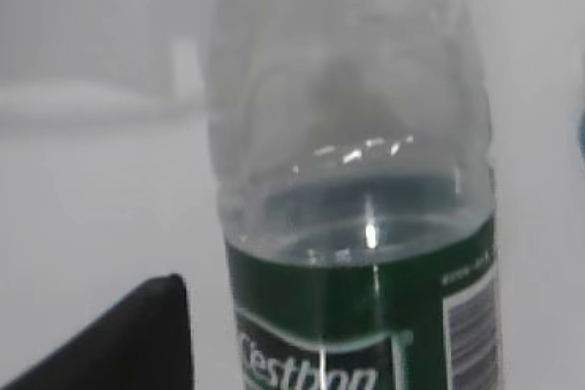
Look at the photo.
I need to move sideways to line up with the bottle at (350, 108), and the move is 0.012 metres left.
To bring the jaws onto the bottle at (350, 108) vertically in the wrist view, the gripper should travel 0.009 metres up.
